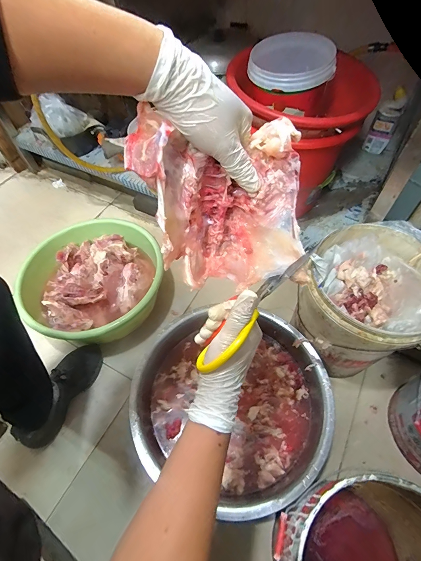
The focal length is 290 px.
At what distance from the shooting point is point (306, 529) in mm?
424

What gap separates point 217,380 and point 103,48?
1.039 ft

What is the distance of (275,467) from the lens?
66.8 cm

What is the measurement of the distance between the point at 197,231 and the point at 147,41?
0.558 ft

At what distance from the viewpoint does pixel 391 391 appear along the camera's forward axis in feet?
2.685

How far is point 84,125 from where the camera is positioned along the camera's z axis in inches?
42.64

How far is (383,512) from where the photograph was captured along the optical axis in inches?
23.85

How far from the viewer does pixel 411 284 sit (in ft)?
2.151

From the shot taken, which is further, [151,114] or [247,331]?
[247,331]

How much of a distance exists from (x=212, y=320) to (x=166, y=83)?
0.840 ft

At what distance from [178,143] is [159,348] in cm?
60.0

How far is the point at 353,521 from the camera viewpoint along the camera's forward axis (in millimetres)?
647

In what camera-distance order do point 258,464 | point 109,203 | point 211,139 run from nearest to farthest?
point 211,139, point 258,464, point 109,203

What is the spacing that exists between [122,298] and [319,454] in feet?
2.180

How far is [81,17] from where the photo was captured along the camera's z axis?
0.652ft

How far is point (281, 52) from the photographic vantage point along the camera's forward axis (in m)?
0.773

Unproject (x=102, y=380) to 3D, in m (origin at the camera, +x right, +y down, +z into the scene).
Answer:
(-0.318, 0.293, 0.849)

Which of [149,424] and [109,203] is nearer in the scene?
[149,424]

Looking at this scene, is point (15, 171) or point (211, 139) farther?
point (15, 171)

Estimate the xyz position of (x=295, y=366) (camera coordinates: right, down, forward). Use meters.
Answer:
(0.236, 0.239, 0.801)

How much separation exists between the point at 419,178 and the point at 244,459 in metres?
1.007

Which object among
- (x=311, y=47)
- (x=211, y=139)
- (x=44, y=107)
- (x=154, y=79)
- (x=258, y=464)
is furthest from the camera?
(x=44, y=107)

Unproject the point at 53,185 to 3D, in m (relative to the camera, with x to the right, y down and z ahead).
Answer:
(-0.736, -0.444, 1.356)
